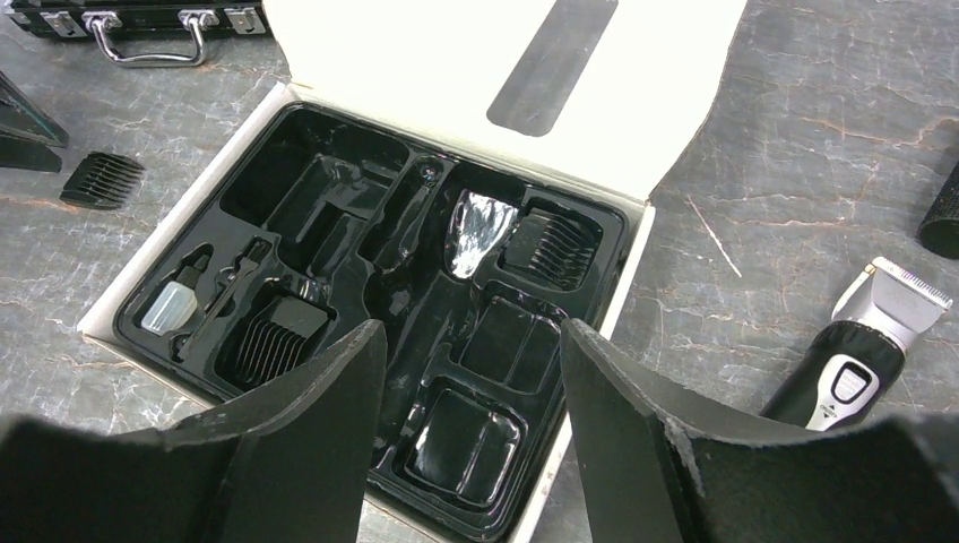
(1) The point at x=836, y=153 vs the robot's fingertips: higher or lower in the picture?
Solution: Higher.
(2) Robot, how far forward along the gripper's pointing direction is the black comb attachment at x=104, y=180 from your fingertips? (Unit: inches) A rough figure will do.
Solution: 9 in.
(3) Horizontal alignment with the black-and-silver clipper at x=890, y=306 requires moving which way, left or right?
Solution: Right.
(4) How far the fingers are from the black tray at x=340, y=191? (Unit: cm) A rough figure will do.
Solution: 24 cm.
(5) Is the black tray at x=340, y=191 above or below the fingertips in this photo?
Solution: Above.
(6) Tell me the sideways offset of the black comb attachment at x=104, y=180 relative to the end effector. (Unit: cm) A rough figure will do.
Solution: 30 cm left.
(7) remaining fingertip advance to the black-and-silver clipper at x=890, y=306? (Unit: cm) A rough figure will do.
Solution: 8 cm.
